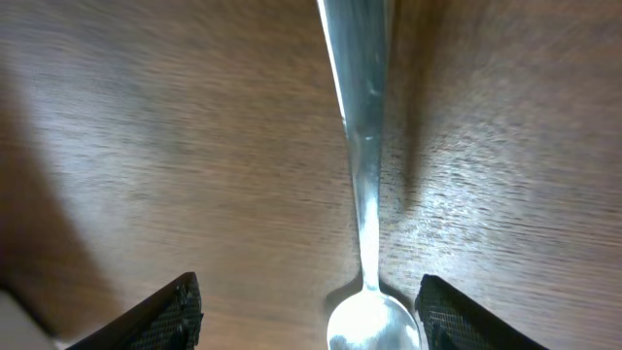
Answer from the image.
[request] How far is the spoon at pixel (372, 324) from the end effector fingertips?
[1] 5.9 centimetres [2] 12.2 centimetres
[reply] [1]
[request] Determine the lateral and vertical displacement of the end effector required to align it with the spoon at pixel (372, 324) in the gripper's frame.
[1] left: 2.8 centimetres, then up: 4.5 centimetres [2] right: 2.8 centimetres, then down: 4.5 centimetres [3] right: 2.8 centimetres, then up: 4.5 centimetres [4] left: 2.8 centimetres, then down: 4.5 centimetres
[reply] [2]
